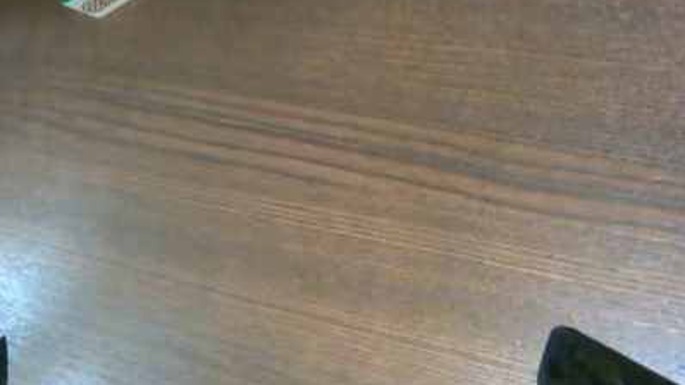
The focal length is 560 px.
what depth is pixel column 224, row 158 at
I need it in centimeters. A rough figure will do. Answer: About 29 cm.
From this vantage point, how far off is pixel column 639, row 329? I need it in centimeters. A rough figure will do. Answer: It's roughly 26 cm from the lens.
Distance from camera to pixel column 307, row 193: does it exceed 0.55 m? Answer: No.
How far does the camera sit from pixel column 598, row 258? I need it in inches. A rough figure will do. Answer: 10 in, roughly.
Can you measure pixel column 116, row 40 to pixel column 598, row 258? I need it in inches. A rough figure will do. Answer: Around 11 in.
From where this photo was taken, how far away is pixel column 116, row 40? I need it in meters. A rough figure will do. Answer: Estimated at 0.30 m.
